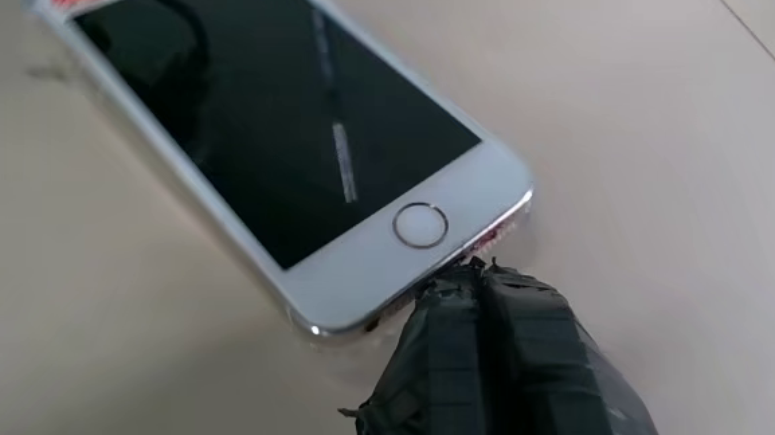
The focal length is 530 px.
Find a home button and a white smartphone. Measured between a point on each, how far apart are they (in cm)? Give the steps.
Home button: pixel (421, 226), depth ≈ 10.4 cm
White smartphone: pixel (364, 204), depth ≈ 10.6 cm
Gap across the image ≈ 1.2 cm
Depth gap = 10.6 − 10.4 = 0.2 cm
Distance = √(gap across the image² + depth gap²) = √(1.2² + 0.2²) = 1.2 cm
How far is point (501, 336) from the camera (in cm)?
6.9
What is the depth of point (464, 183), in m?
0.110
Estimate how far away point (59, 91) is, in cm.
11.5
